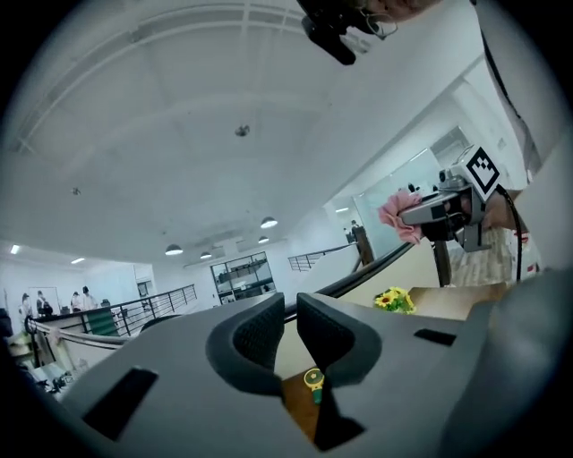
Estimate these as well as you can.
Query: Report the depth value at the spot at pixel x=260, y=252. Tell me briefly.
Result: The depth of the spot at pixel x=260, y=252 is 6.31 m.
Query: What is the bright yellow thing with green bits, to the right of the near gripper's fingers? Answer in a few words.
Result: A bunch of yellow flowers
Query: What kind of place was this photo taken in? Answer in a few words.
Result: A large white indoor space with railings
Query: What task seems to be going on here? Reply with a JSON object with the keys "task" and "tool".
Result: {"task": "handling a soft pink item, perhaps a cloth", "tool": "hand-held gripper"}
Query: Checking: how far is the spot at pixel x=284, y=114 from my camera right now? Use a full sentence.
Result: The scene depth at the spot at pixel x=284, y=114 is 2.06 m.
Query: The pink cloth located at x=394, y=215 is how far from the camera? Use a full sentence.
Result: The distance from the camera to the pink cloth located at x=394, y=215 comes out to 0.19 m.
